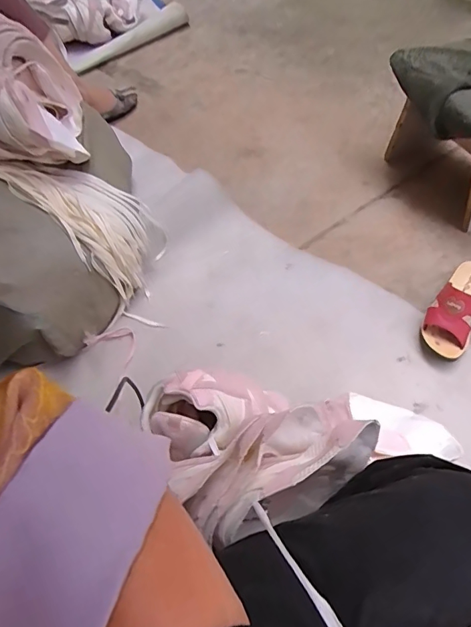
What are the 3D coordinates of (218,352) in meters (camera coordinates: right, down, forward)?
(-0.033, 0.078, 0.894)

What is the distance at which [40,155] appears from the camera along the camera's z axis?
0.864 m

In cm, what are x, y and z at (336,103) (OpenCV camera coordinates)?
(29.7, -61.4, 133.0)

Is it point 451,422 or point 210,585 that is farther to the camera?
point 451,422

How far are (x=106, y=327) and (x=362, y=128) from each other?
33.83 inches

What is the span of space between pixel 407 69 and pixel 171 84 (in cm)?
73.3

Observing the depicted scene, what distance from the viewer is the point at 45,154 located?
0.864 meters

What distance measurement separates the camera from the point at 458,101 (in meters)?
0.831

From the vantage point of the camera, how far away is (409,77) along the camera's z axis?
0.922m

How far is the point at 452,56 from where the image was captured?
92.7 centimetres

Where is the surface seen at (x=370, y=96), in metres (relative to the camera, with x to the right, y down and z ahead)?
(0.378, -0.604, 1.264)

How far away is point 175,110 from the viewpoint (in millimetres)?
1340

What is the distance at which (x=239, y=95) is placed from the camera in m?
1.363

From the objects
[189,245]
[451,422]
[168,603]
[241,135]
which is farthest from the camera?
[241,135]

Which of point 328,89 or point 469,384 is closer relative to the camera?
point 469,384

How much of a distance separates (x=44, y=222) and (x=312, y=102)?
0.899 m

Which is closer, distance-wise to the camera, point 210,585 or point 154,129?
point 210,585

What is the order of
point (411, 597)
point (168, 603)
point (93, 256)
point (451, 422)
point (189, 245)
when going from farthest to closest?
point (189, 245)
point (93, 256)
point (451, 422)
point (411, 597)
point (168, 603)

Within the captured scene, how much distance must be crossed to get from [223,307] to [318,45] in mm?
1005

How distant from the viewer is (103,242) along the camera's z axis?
866mm

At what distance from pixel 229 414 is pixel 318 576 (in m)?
0.273

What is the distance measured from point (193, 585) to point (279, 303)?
2.584 feet

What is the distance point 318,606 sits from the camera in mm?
303
